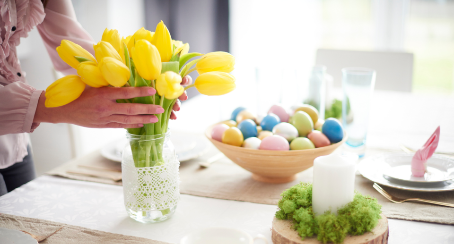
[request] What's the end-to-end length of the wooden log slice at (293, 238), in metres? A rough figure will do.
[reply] About 0.19 metres
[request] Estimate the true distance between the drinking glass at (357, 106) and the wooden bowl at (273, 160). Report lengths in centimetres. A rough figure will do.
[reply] About 32 centimetres
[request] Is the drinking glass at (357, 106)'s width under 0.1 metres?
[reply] Yes
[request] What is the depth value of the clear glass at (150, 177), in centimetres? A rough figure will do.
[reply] About 90 centimetres
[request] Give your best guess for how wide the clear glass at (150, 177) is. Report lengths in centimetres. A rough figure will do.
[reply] About 10 centimetres
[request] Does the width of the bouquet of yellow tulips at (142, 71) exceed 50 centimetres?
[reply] No
